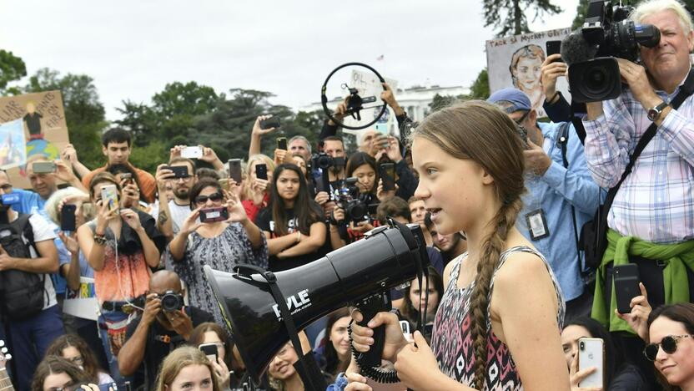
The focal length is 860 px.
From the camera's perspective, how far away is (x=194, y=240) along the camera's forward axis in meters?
6.81

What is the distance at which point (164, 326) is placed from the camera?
20.8 feet

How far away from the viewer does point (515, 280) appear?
2.22 metres

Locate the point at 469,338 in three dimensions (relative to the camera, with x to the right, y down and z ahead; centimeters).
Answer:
(34, 40, 239)

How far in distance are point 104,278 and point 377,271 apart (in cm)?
476

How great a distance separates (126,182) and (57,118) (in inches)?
158

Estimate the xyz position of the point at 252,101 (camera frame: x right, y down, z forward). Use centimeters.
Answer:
(-327, -324, 2959)

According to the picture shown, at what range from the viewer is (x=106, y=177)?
714 centimetres

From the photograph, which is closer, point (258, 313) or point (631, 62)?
point (258, 313)

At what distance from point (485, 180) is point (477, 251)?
21 cm

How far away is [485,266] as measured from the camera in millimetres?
2320

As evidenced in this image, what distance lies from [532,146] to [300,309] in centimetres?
262

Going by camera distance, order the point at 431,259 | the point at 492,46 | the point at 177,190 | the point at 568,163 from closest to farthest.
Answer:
the point at 568,163, the point at 431,259, the point at 177,190, the point at 492,46

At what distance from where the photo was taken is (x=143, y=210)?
761cm

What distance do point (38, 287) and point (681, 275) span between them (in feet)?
16.9

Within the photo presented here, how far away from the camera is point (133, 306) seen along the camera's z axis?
6.46 m

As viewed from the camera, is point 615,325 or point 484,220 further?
point 615,325

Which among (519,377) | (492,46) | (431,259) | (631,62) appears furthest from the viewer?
(492,46)

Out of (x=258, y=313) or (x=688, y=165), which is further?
(x=688, y=165)

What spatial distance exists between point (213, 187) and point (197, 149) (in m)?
1.77

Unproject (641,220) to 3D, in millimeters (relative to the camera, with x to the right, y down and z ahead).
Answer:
(1472, 127, 4281)

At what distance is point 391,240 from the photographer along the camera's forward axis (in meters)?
2.64

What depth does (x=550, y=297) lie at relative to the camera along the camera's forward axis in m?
2.23
